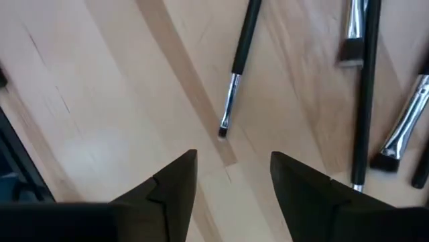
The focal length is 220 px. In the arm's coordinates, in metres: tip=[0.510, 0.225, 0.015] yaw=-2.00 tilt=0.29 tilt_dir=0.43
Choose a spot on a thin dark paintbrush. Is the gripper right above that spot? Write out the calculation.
Thin dark paintbrush: at (236, 69)
Going straight down, the gripper lands at: (239, 148)
Gap right in the picture ≈ -0.003 m
Gap up in the picture ≈ 0.044 m
Picture right, in the arm's axes = (cos(yaw), sin(yaw)) = (cos(-2.00), sin(-2.00)) = (-0.416, -0.909)
Picture up, in the arm's axes = (-sin(yaw), cos(yaw)) = (0.909, -0.416)
Move = gap right · picture right + gap up · picture up = -0.003 · (-0.416, -0.909) + 0.044 · (0.909, -0.416) = (0.041, -0.016) m
New position = tip + move = (0.510, 0.225) + (0.041, -0.016) = (0.551, 0.209) m
Distance to move = √(0.041² + (-0.016)²) = 0.044 m
Lined up (within 0.02 m)? 0.044 ≥ 0.02, so no
